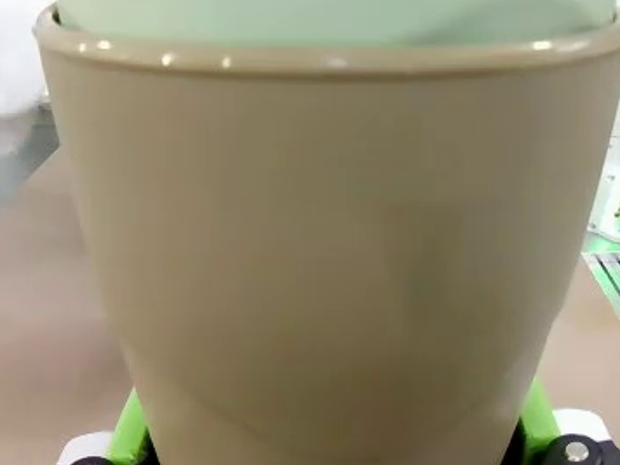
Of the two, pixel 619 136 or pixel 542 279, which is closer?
pixel 542 279

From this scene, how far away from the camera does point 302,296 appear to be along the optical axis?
2.57 inches

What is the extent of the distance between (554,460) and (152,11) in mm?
88

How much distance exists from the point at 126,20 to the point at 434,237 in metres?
0.038

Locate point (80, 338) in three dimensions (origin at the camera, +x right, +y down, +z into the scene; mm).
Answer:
(-171, 82, 452)

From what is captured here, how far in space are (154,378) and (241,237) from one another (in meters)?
0.031

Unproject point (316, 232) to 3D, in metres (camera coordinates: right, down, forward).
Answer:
(0.001, 0.000, 0.061)

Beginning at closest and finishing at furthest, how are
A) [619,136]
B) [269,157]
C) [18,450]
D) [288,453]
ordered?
[269,157] < [288,453] < [18,450] < [619,136]

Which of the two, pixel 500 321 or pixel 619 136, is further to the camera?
pixel 619 136

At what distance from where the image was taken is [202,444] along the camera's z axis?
84 millimetres

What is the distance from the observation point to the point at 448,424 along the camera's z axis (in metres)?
0.081

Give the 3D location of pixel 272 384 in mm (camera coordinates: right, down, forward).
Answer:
(-4, 18, 73)

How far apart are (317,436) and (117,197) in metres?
0.038

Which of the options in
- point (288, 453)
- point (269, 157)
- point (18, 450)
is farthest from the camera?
point (18, 450)

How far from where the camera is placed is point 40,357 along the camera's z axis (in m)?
0.429

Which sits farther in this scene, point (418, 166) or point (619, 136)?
point (619, 136)

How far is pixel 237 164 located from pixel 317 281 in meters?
0.015

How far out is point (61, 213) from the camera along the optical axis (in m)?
0.630

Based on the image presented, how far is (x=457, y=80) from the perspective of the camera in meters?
0.053

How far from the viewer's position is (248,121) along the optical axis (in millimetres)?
55

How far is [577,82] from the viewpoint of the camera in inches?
2.27

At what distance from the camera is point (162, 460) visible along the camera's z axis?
9.7cm

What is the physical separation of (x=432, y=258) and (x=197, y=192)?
0.024m
